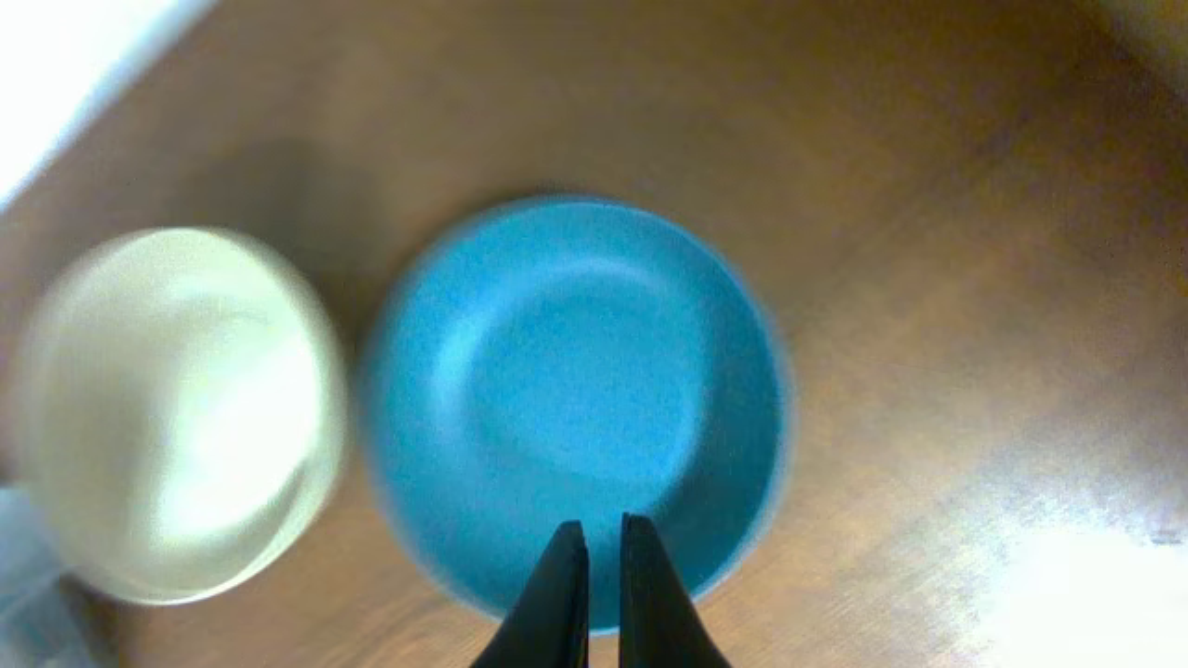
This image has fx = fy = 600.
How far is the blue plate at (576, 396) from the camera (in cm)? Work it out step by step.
True size ≈ 21.6 cm
Opposite edges: (381, 492), (767, 328)
Apparent size = √((767 − 381)² + (492 − 328)²) = 419 px
Distance = focal length × true size / apparent size = 600 × 21.6 / 419 = 30.9 cm
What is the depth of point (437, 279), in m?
0.323
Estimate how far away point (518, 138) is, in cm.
36.9
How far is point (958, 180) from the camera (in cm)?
31.2
